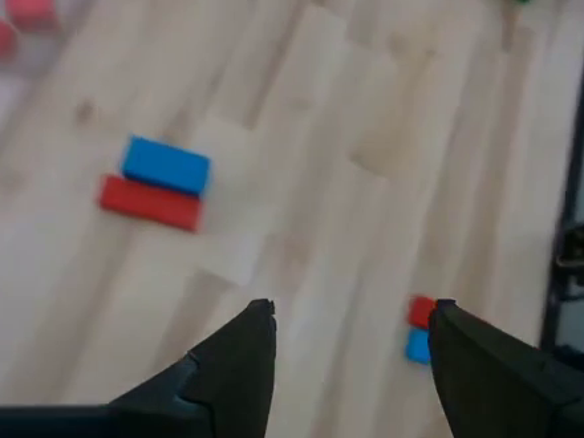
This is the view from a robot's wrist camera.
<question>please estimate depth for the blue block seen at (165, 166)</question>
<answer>12.6 in</answer>
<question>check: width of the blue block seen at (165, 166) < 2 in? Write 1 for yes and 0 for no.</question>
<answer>1</answer>
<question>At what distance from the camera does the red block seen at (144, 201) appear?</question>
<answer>12.8 in</answer>
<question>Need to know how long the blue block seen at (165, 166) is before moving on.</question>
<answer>2.4 in</answer>
